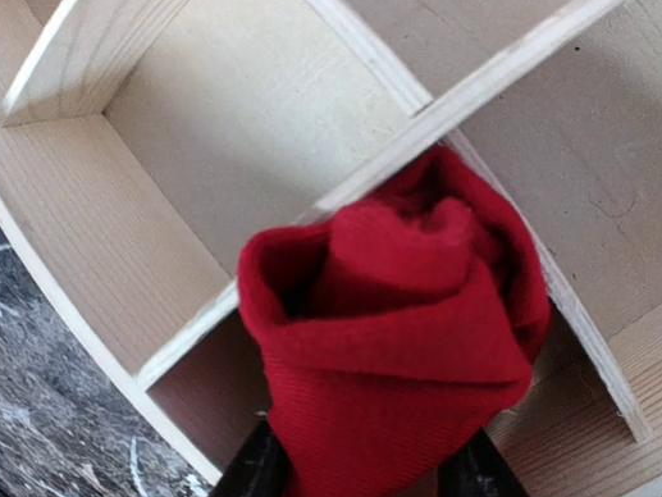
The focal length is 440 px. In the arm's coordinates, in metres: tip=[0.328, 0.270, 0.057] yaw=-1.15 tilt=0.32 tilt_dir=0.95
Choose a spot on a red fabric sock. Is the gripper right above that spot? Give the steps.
Red fabric sock: pixel (397, 314)
Spot straight below the gripper: (369, 440)
Offset right in the picture ≈ 0.006 m
Offset up in the picture ≈ 0.032 m
Picture right, in the arm's axes = (cos(yaw), sin(yaw)) = (cos(-1.15), sin(-1.15)) = (0.408, -0.913)
Picture up, in the arm's axes = (-sin(yaw), cos(yaw)) = (0.913, 0.408)
Move = offset right × picture right + offset up × picture up = 0.006 × (0.408, -0.913) + 0.032 × (0.913, 0.408) = (0.032, 0.008) m
Target = tip + move = (0.328, 0.270) + (0.032, 0.008) = (0.360, 0.278) m
Length of the move = √(0.032² + 0.008²) = 0.033 m
Lined up (within 0.02 m)? 0.033 ≥ 0.02, so no
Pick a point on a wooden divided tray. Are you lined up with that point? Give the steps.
Wooden divided tray: pixel (159, 119)
Spot straight below the gripper: (369, 440)
Offset right in the picture ≈ -0.069 m
Offset up in the picture ≈ 0.064 m
Picture right, in the arm's axes = (cos(yaw), sin(yaw)) = (cos(-1.15), sin(-1.15)) = (0.408, -0.913)
Picture up, in the arm's axes = (-sin(yaw), cos(yaw)) = (0.913, 0.408)
Move = offset right × picture right + offset up × picture up = -0.069 × (0.408, -0.913) + 0.064 × (0.913, 0.408) = (0.030, 0.089) m
Target = tip + move = (0.328, 0.270) + (0.030, 0.089) = (0.358, 0.359) m
Length of the move = √(0.030² + 0.089²) = 0.094 m
Lined up (within 0.02 m)? 0.094 ≥ 0.02, so no
